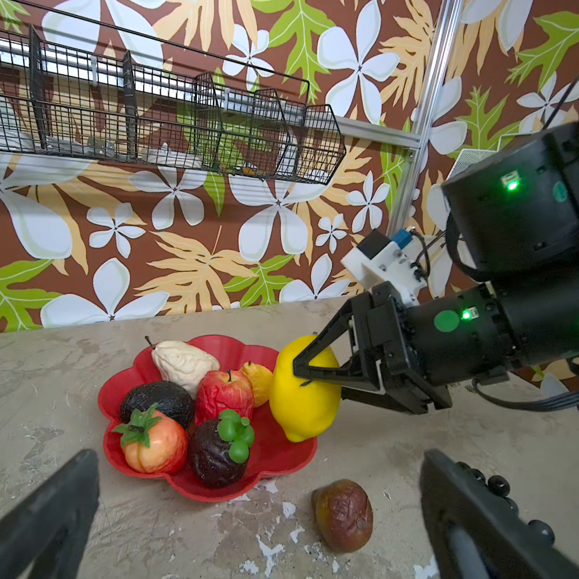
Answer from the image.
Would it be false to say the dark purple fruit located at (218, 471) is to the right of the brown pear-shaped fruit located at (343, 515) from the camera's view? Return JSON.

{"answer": "yes"}

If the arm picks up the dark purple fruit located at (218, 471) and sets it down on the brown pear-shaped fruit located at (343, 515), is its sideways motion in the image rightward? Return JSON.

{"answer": "yes"}

